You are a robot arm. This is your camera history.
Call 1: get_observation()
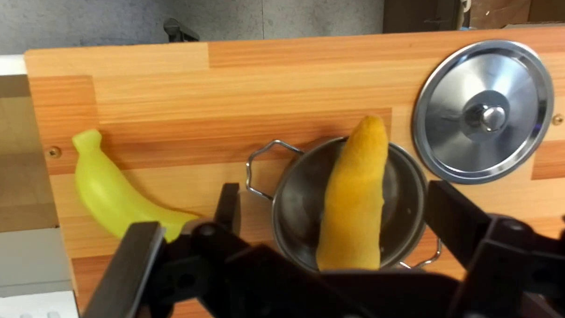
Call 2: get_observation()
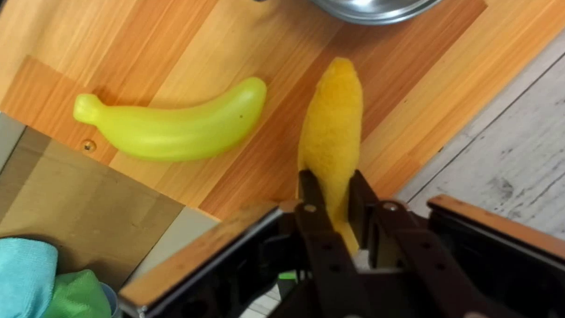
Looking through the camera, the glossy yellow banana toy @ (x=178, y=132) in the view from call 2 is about 176 mm away.
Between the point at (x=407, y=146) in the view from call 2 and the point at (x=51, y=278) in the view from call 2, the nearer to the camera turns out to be the point at (x=407, y=146) in the view from call 2.
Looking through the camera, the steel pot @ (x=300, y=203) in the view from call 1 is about 235 mm away.
